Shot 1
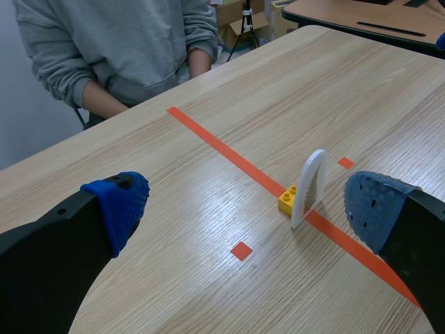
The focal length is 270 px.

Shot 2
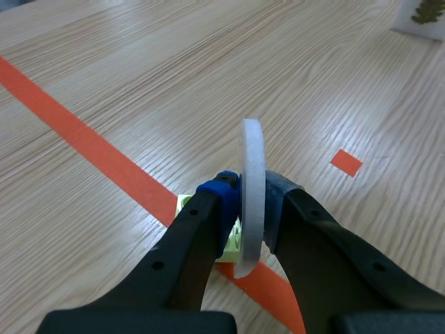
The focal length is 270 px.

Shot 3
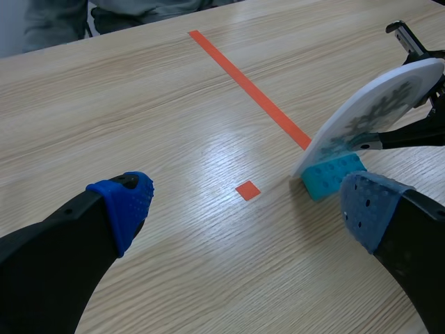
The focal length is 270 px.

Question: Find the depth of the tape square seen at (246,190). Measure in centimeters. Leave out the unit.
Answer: 28.3

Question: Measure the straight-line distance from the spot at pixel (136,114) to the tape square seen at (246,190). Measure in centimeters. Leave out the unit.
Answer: 16.9

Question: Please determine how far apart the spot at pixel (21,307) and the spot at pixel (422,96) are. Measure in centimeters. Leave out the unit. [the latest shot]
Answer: 27.6

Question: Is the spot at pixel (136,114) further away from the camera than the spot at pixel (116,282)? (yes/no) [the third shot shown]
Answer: Yes.

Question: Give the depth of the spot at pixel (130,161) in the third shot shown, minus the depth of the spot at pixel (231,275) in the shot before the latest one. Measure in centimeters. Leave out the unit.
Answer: 15.0

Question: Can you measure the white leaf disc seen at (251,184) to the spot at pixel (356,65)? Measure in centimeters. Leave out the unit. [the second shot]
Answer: 21.8

